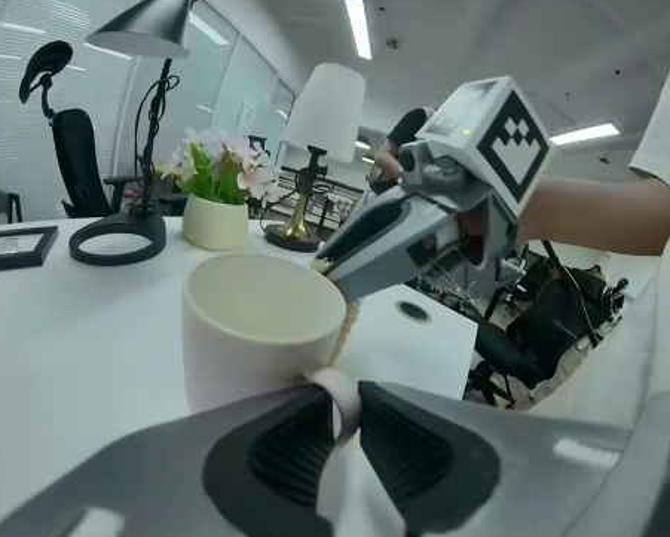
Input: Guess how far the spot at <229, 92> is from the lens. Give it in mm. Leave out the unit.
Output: 2148
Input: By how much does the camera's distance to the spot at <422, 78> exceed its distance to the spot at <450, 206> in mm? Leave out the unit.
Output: 2568
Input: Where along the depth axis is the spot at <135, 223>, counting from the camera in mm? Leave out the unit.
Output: 310
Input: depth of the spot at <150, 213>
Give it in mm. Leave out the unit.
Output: 348
